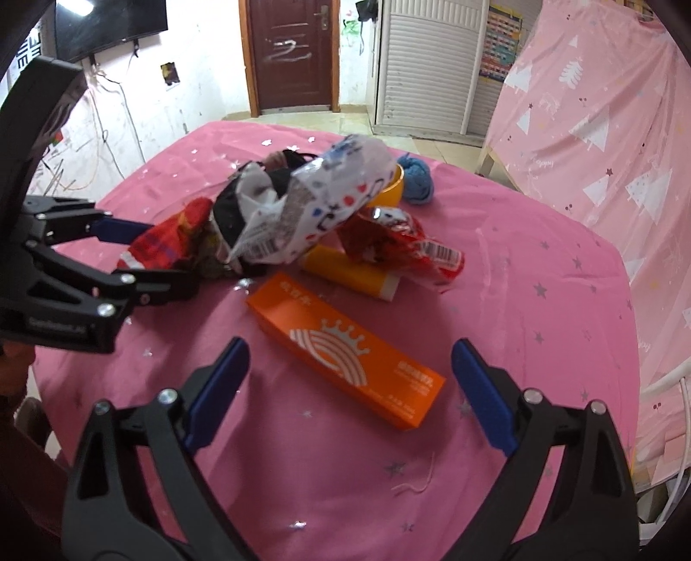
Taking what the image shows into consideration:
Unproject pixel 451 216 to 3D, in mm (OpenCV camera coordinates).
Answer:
(77, -42, 191)

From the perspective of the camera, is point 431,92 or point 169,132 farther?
point 431,92

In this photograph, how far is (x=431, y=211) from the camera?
0.634 feet

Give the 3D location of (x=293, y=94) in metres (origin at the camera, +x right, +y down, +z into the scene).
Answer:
(-0.556, -1.736, 2.144)

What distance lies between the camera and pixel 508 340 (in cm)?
12.9

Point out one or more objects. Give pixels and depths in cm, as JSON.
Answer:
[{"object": "yellow tube", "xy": [350, 274], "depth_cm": 14.0}, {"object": "orange box", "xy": [346, 356], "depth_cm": 10.3}]

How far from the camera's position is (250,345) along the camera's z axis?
4.92 inches

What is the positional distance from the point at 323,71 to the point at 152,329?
2.664m

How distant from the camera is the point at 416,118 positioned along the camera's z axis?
1812 mm

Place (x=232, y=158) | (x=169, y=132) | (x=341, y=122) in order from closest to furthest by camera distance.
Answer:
(x=232, y=158) → (x=169, y=132) → (x=341, y=122)

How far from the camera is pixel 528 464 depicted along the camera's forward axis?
4.2 centimetres

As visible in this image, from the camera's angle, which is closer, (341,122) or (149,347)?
(149,347)

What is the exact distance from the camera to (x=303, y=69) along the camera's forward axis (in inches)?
76.43

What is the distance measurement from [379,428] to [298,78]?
2754 mm

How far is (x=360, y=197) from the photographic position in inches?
3.69

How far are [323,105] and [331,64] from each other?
0.444 m

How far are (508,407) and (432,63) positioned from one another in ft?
7.038

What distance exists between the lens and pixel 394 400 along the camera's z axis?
0.092 m
